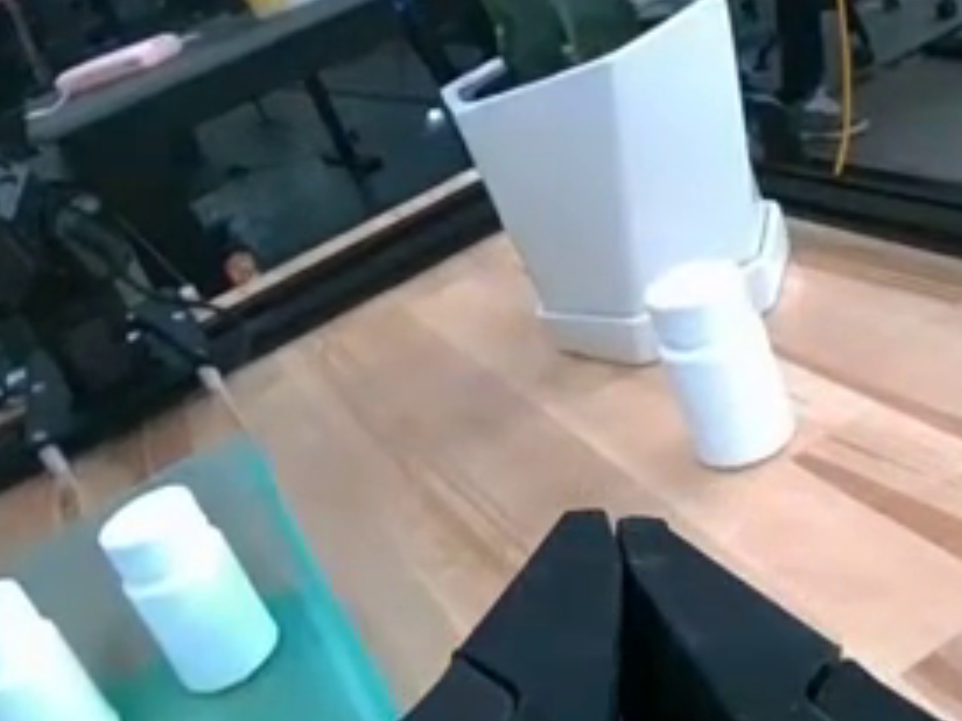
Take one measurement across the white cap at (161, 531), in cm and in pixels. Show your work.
Physical size ≈ 3.4 cm
Edge pixels: (114, 560), (197, 509)
Apparent size = √((197 - 114)² + (560 - 509)²) = 97 px
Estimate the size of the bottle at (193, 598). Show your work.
Physical size ≈ 7.9 cm
Edge pixels: (136, 502), (244, 682)
Apparent size = √((244 - 136)² + (682 - 502)²) = 210 px
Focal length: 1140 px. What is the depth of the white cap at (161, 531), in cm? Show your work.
Depth = focal length · physical size / apparent size = 1140 · 3.4 / 97 = 40.0 cm
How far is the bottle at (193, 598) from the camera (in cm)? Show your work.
Depth = focal length · physical size / apparent size = 1140 · 7.9 / 210 = 42.9 cm
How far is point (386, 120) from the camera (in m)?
3.518
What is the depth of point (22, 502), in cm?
68.3
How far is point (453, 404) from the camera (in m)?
0.580
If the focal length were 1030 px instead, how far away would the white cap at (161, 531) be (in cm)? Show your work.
Depth = focal length · physical size / apparent size = 1030 · 3.4 / 97 = 36.1 cm
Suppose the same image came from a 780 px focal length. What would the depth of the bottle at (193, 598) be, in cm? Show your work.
Depth = focal length · physical size / apparent size = 780 · 7.9 / 210 = 29.3 cm
